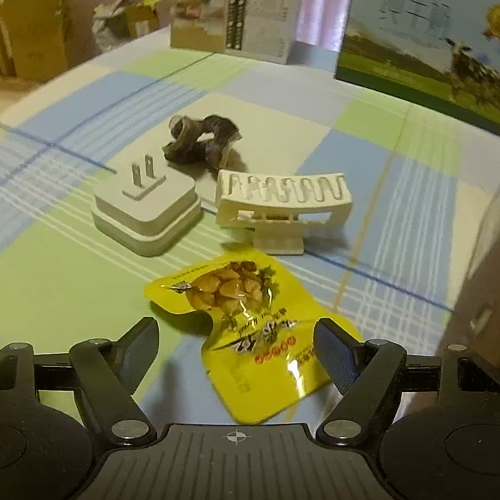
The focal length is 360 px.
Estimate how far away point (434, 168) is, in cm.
33.5
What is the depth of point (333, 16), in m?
1.196
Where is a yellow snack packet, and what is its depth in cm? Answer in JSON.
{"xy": [262, 365], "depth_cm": 17.7}
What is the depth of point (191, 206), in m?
0.249
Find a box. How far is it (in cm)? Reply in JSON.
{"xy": [235, 8], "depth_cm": 43.4}
